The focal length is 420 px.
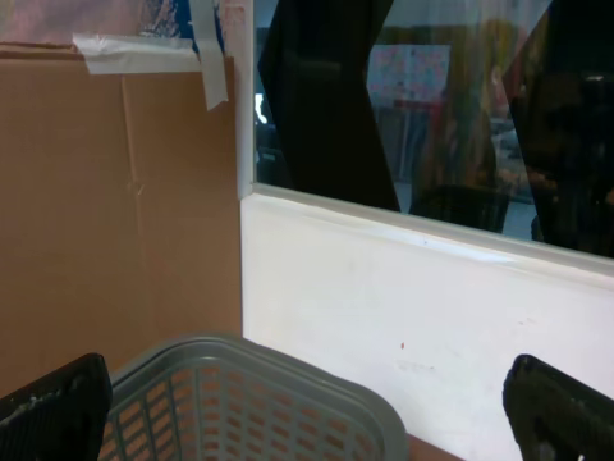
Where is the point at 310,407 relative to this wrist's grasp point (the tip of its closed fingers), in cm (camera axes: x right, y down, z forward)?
(0.5, 16.1, 36.1)

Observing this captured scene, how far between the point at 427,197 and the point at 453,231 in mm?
65

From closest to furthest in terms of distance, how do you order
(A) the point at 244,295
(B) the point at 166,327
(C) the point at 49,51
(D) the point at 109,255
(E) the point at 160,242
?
(C) the point at 49,51
(D) the point at 109,255
(E) the point at 160,242
(B) the point at 166,327
(A) the point at 244,295

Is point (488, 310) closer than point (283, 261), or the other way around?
point (488, 310)

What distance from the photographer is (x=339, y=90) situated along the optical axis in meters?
0.69

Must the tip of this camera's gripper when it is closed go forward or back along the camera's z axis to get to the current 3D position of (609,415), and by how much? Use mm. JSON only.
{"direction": "back", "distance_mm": 31}

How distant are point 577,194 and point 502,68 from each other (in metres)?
0.19

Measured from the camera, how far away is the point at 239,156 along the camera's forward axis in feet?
2.55

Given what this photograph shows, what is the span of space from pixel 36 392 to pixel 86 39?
0.54 meters

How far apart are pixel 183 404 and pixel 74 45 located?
451 mm

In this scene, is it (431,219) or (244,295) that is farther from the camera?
(244,295)

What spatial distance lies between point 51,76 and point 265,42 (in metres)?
0.38

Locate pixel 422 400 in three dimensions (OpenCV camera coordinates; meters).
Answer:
(0.197, 0.288, 0.704)

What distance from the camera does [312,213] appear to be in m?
0.74

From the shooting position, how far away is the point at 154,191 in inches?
24.62

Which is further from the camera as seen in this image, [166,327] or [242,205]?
[242,205]

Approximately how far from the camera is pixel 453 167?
622mm

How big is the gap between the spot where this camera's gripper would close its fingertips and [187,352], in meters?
0.45

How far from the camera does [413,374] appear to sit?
700 mm

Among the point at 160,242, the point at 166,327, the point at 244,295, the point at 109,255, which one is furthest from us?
the point at 244,295

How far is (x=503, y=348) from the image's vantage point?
60.7cm

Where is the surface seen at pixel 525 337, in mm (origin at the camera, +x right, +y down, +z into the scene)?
(309, 151, 586)

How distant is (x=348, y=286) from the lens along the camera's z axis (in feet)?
2.38

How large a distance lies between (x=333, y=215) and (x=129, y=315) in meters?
0.36

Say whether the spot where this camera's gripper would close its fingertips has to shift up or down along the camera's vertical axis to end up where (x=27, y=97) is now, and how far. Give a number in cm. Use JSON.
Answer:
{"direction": "up", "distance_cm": 18.1}

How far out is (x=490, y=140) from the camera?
58.5 cm

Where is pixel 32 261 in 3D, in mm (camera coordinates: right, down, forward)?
(-331, 38, 495)
